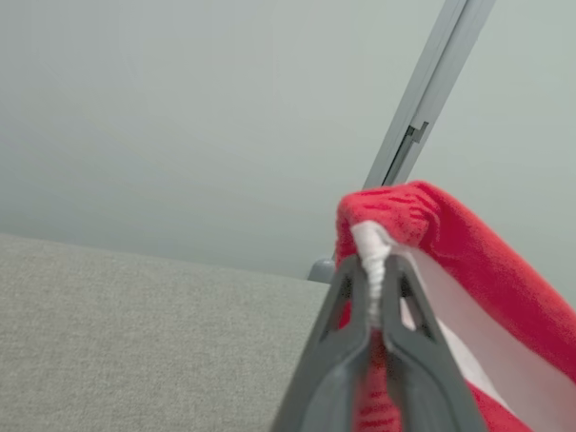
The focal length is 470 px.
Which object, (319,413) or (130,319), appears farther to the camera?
(130,319)

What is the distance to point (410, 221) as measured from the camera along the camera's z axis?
106mm

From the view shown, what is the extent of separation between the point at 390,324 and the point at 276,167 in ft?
1.98

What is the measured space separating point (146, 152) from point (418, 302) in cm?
59.9

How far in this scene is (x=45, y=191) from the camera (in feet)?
2.13

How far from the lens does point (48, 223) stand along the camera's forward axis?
26.32 inches

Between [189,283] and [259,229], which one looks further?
[259,229]

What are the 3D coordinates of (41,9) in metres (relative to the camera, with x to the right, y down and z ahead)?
(-0.256, -0.218, 0.556)

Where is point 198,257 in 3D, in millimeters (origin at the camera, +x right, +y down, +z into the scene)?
(-127, 62, 723)

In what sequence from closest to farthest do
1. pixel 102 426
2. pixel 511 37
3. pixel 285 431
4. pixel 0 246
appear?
1. pixel 285 431
2. pixel 102 426
3. pixel 0 246
4. pixel 511 37

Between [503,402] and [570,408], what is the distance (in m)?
0.02

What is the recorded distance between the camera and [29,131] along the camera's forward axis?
0.61m

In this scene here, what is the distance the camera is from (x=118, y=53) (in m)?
0.58

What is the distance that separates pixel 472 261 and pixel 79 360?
0.25m

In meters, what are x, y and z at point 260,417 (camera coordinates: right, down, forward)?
(-0.016, 0.119, 0.278)

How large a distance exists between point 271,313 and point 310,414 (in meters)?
0.32

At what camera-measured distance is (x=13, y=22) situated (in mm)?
559

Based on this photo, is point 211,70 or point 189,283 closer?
point 189,283

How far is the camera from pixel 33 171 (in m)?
0.64

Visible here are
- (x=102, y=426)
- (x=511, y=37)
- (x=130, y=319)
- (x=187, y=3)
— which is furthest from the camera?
(x=511, y=37)

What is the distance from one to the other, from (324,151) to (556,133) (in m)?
0.39

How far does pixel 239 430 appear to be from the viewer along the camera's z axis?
26.6 centimetres

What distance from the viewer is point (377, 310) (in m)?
0.09
